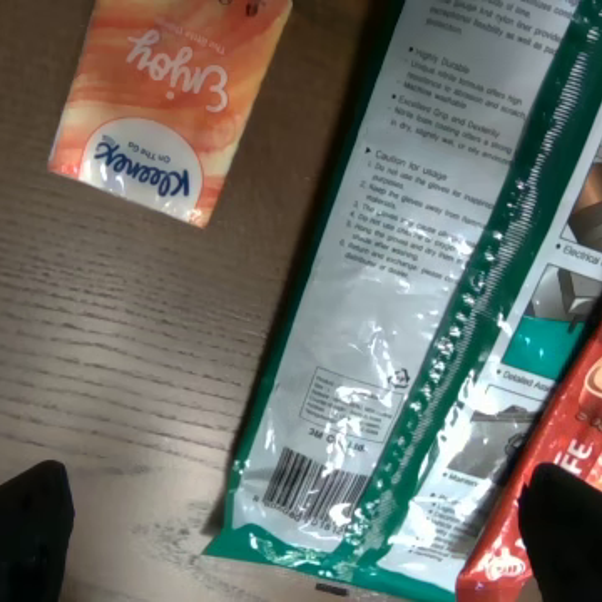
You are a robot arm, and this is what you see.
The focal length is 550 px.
what in-plane offset gets the end effector aligned with the teal packet in the wrist cam view
Answer in a sentence. -> The move is 0.060 metres right and 0.003 metres up.
what's the forward distance to the teal packet from the fingertips along the approach axis
Tell me briefly. -> Something like 0.103 metres.
